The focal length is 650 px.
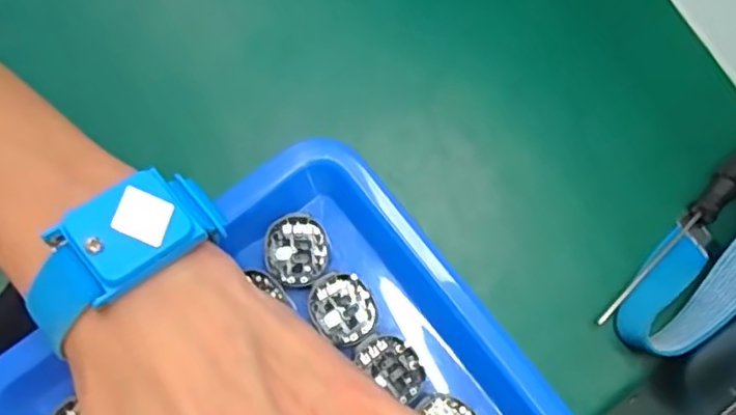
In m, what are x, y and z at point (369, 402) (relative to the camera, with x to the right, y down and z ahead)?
(0.000, 0.062, 0.206)

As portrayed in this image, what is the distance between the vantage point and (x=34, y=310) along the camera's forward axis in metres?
0.192

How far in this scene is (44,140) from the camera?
21.8 cm

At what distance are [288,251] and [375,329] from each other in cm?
4.6

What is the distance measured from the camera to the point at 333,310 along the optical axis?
0.250 metres

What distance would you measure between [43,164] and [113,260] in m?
0.059

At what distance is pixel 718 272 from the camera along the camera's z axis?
25.2 centimetres

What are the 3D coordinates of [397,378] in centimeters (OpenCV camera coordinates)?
(1.1, 6.4, 24.4)

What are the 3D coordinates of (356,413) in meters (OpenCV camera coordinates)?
(-0.004, 0.064, 0.202)

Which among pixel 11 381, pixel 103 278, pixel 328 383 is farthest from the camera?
pixel 11 381

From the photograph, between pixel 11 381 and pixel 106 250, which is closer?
pixel 106 250

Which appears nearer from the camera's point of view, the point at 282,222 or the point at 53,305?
the point at 53,305

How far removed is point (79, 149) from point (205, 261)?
0.064m

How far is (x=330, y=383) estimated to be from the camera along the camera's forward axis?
0.202m

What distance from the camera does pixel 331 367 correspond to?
0.206m

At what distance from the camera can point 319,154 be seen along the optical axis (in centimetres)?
24.9

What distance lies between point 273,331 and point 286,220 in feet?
0.214

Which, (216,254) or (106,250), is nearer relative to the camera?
(106,250)

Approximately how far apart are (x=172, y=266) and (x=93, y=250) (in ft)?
0.077

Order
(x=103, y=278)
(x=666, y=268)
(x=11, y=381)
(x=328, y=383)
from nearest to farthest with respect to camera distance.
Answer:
(x=103, y=278) → (x=328, y=383) → (x=11, y=381) → (x=666, y=268)

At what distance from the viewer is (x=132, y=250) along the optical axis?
7.08 inches

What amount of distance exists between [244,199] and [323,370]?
0.078 meters

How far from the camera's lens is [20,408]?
0.760ft
